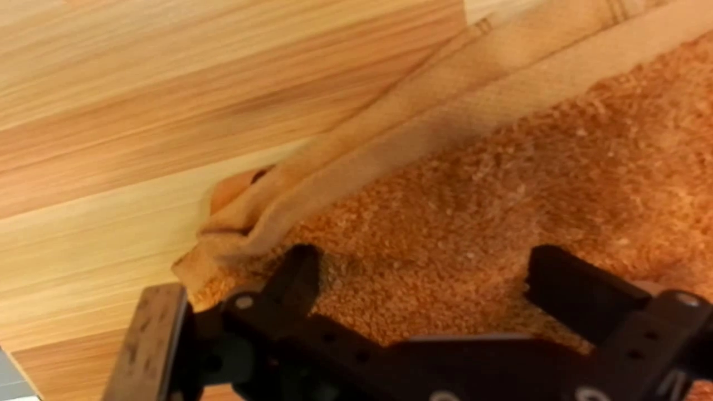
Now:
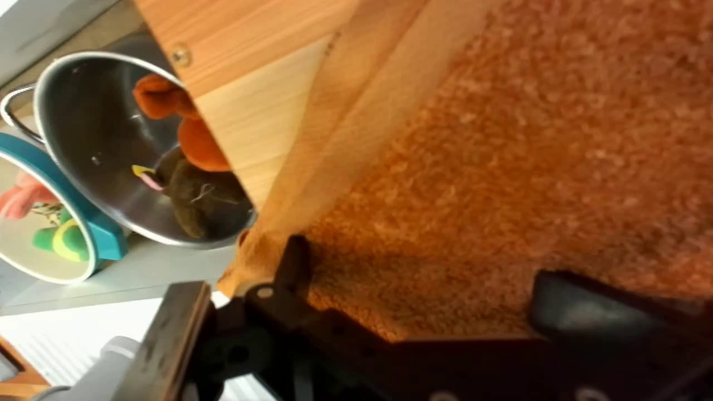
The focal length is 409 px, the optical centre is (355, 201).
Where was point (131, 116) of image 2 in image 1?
out of view
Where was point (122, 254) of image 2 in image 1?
out of view
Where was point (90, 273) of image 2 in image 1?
out of view
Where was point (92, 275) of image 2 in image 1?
out of view
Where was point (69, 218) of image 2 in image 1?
out of view
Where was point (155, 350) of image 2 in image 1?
on the gripper
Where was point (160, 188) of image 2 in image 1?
out of view
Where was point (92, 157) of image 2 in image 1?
out of view
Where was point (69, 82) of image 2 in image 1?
out of view
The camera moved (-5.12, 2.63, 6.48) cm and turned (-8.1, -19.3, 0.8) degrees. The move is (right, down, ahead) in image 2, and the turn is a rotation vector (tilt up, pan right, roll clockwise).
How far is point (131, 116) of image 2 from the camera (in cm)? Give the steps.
In image 1: out of view, so can't triangulate
Estimated depth: about 26.5 cm
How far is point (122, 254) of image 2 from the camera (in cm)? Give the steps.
In image 1: out of view, so can't triangulate
Estimated depth: about 29.0 cm
